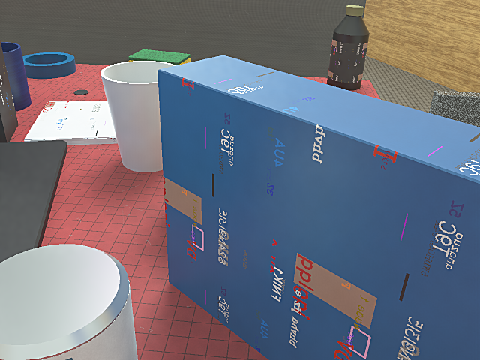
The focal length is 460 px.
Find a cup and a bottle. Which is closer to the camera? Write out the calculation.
Cup: at (136, 112), depth ≈ 49.3 cm
Bottle: at (349, 50), depth ≈ 80.4 cm
Depths: 49.3 < 80.4
Closer to the camera: cup
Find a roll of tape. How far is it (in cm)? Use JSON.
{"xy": [49, 69], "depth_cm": 83.1}
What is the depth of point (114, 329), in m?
0.203
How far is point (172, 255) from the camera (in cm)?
35.7
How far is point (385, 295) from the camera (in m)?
0.223
